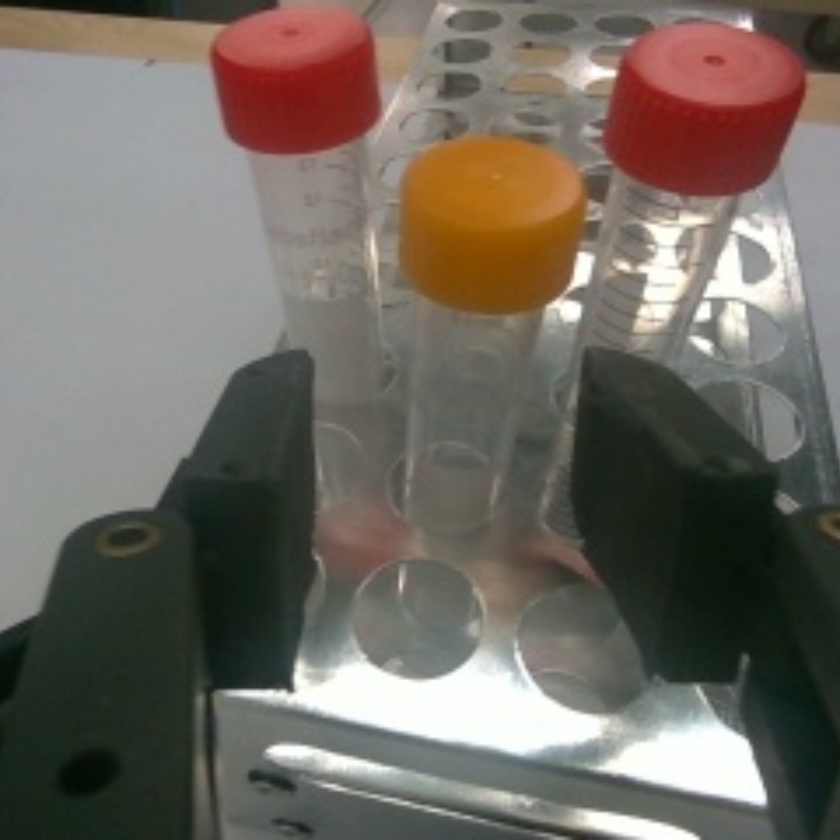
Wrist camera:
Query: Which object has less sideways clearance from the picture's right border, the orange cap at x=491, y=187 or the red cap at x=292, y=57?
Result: the orange cap
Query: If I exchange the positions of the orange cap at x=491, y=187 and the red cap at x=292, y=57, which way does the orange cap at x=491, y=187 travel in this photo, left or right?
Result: left
